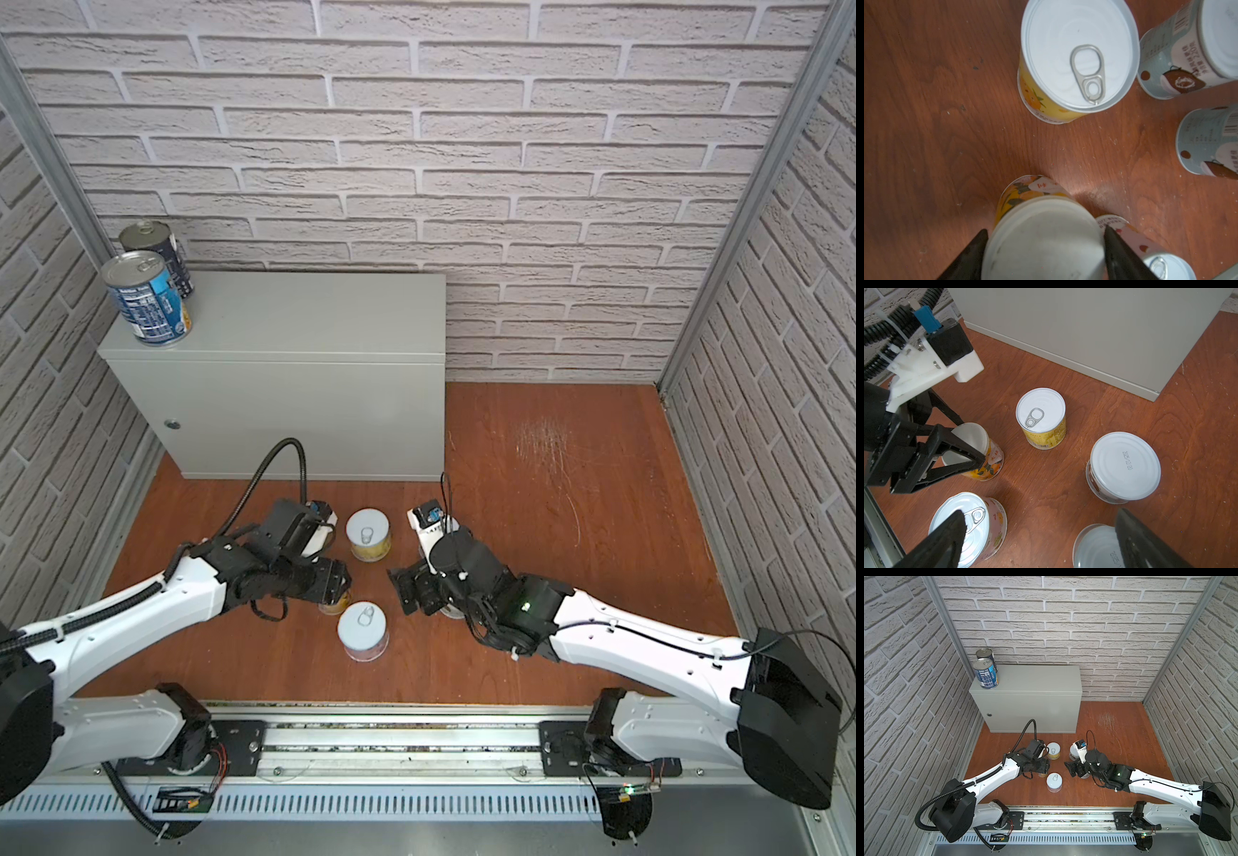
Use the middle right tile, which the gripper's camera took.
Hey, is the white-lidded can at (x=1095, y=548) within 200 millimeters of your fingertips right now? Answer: Yes.
